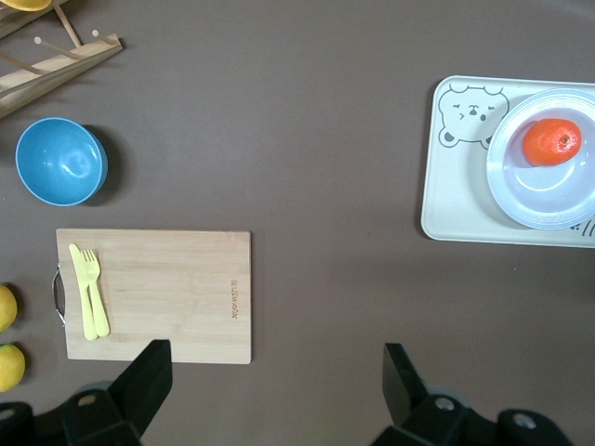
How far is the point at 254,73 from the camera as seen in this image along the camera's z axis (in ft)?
1.899

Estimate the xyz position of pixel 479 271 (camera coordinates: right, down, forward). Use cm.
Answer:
(31.1, 7.8, 62.4)

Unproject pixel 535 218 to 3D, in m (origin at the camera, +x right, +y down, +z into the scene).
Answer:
(0.399, -0.014, 0.606)

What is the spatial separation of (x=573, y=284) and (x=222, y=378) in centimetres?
64.6

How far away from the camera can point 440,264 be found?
24.53 inches

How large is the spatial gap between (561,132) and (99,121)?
735mm

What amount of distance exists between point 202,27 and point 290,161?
0.829 ft

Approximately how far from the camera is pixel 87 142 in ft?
1.906

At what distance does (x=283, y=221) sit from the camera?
2.017ft

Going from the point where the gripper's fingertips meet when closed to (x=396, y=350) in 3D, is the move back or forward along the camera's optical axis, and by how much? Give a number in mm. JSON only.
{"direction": "back", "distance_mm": 22}

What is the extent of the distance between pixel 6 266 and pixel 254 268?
439mm

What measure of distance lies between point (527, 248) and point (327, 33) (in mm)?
493

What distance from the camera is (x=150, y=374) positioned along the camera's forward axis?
13.0 cm

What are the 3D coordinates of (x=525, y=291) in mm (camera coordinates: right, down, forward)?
(396, 113, 628)

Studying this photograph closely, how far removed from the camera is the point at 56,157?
0.585 metres

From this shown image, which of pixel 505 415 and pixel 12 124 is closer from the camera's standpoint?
pixel 505 415

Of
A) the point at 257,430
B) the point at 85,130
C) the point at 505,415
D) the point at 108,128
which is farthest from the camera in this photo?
the point at 257,430

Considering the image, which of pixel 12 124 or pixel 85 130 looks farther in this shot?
pixel 12 124

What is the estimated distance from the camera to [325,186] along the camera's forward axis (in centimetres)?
60.6

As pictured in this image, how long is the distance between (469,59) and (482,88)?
0.052 m

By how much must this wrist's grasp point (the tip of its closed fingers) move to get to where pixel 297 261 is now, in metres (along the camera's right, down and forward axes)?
(0.006, -0.003, 0.461)

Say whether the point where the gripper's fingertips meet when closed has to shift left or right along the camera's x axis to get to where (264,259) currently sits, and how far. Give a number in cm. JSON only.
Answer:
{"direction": "left", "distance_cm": 5.2}

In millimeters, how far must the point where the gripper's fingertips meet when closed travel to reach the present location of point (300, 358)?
518

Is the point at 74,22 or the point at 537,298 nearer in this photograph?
the point at 74,22

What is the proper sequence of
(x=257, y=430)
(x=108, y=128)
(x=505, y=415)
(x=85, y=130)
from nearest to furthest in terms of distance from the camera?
(x=505, y=415)
(x=85, y=130)
(x=108, y=128)
(x=257, y=430)

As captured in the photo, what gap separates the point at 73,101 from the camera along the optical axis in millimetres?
589

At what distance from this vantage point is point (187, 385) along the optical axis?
0.661 m
